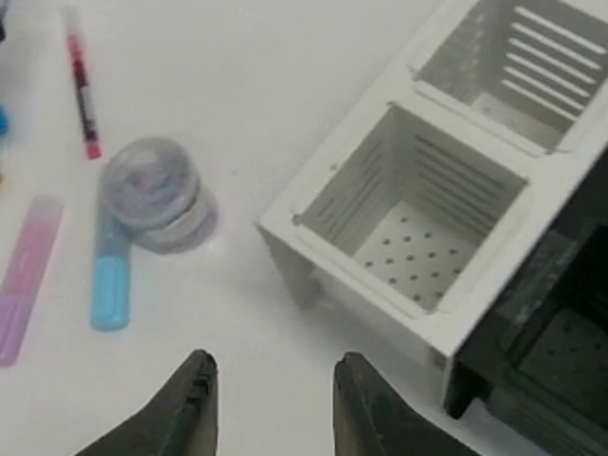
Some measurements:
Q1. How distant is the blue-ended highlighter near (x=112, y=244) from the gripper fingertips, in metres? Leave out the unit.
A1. 0.348

